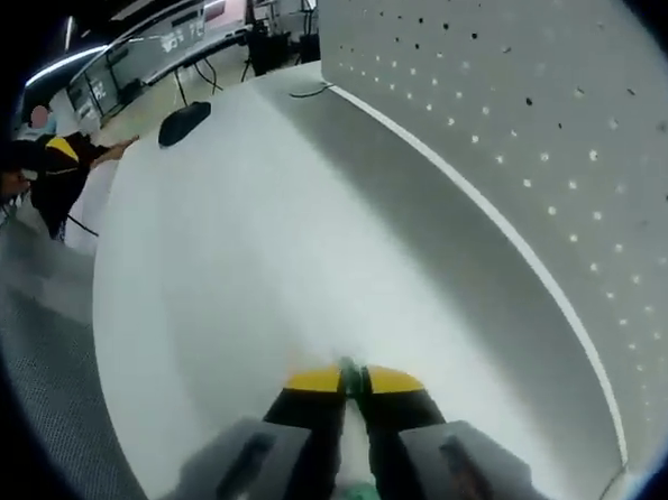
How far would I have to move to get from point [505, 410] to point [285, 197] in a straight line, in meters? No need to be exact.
approximately 0.22 m
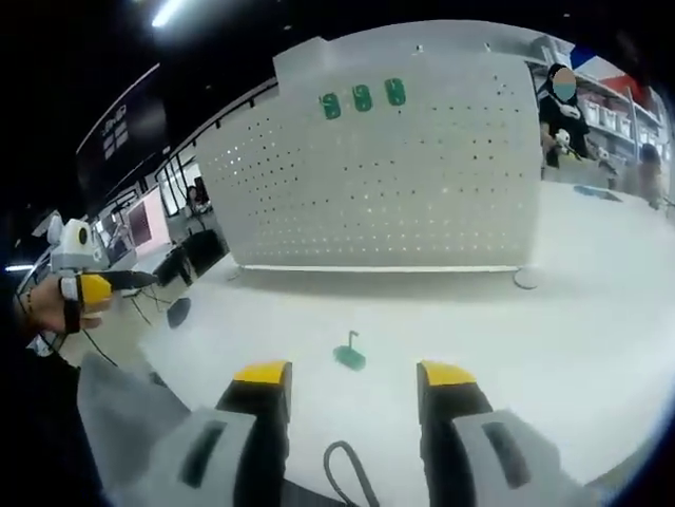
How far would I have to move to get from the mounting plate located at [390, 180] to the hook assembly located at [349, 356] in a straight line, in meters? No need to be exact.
approximately 0.27 m
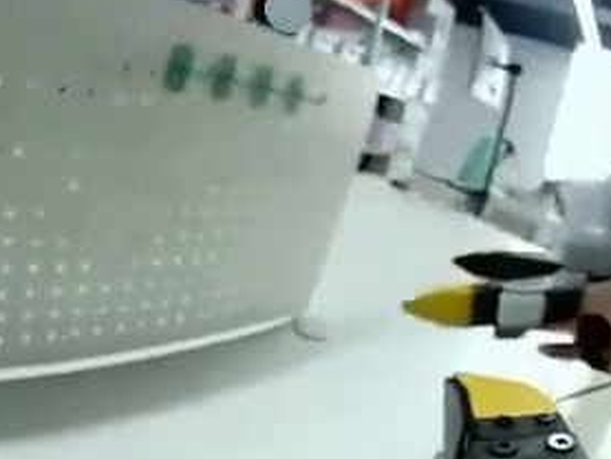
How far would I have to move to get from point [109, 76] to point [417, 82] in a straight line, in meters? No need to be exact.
approximately 4.87 m
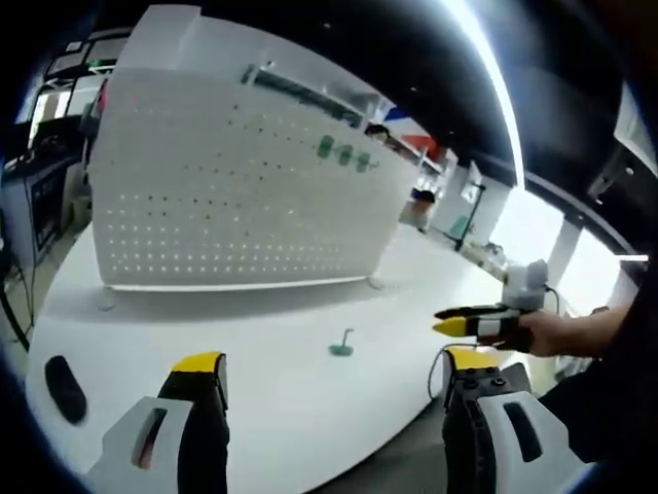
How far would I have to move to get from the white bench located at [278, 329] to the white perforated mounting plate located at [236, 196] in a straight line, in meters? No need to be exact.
approximately 0.24 m
